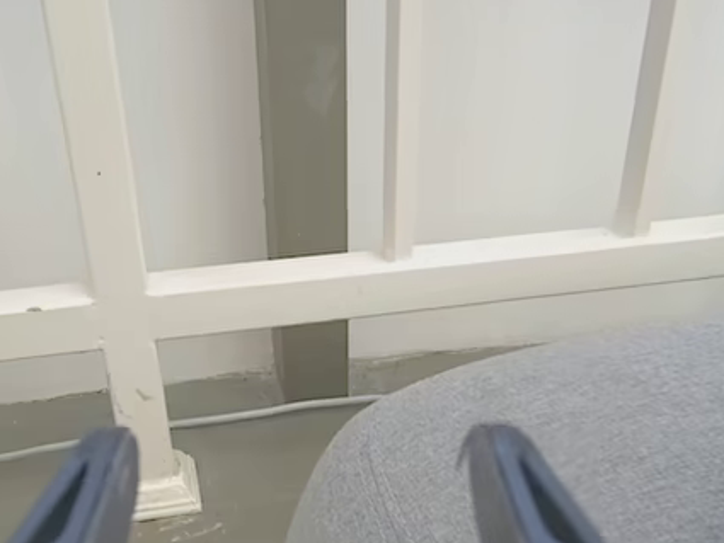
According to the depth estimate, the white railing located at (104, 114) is 21.5 inches from the camera.
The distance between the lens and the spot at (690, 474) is 10.4 inches.
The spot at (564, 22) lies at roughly 32.0 inches from the camera.
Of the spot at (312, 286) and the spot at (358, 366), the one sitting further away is the spot at (358, 366).
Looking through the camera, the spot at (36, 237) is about 32.1 inches away.
